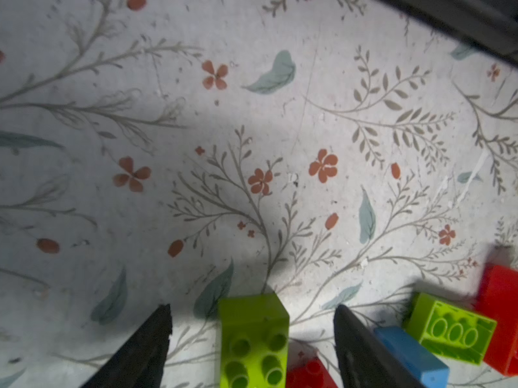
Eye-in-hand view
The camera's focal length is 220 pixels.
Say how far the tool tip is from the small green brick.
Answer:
0.9 centimetres.
